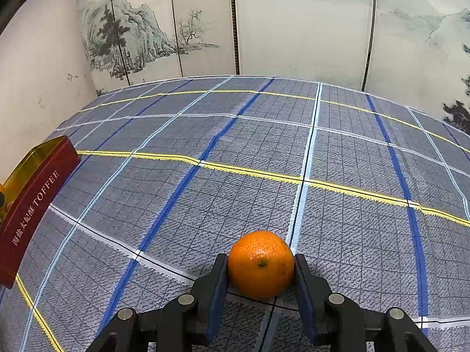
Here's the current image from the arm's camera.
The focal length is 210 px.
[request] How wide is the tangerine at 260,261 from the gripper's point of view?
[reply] Around 3.6 centimetres.
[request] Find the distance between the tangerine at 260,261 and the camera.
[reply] Around 10.1 centimetres.
